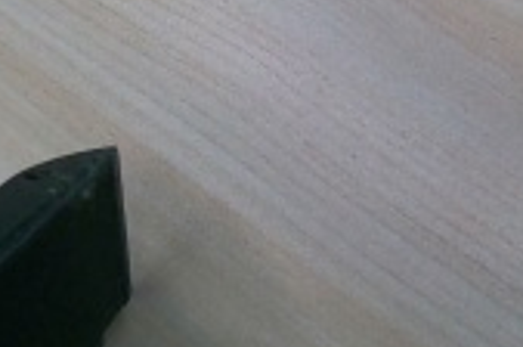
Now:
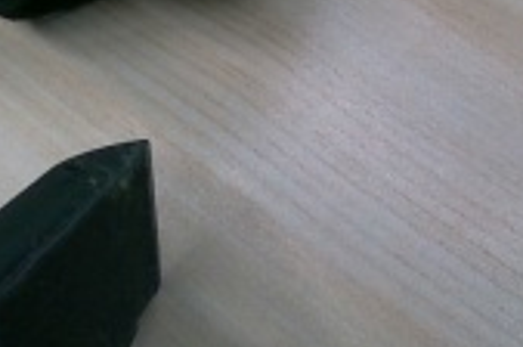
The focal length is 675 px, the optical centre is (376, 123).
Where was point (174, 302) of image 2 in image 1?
[160, 322]
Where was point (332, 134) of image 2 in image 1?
[323, 145]
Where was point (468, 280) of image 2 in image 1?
[464, 296]
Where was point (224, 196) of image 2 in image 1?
[211, 211]
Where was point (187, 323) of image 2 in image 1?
[173, 345]
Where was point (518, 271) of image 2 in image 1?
[515, 286]
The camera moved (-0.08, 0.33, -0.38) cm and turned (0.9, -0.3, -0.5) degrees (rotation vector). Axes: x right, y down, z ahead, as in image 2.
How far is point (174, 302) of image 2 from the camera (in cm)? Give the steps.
Same point in image 1: (160, 322)
Lens distortion: small
With the camera's turn undone = (160, 322) rotated by (-0.9, 0.3, 0.5) degrees = (161, 331)
Shift in y = 331 - 302 = 29 px
Pixels from centre = 331 - 123 = 208 px
Depth = (focal length * move down - pixels from centre * move ahead) / shift = (675 * 0.33 - 208 * (-0.38)) / 29 = (222.75 - (-79.04)) / 29 = 301.79 / 29 = 10.4 cm
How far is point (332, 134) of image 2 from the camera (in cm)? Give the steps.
Same point in image 1: (323, 145)
Lens distortion: small
With the camera's turn undone = (323, 145) rotated by (-0.9, 0.3, 0.5) degrees = (326, 155)
Shift in y = 155 - 134 = 21 px
Pixels from centre = 155 - 123 = 32 px
Depth = (focal length * move down - pixels from centre * move ahead) / shift = (675 * 0.33 - 32 * (-0.38)) / 21 = (222.75 - (-12.16)) / 21 = 234.91 / 21 = 11.2 cm
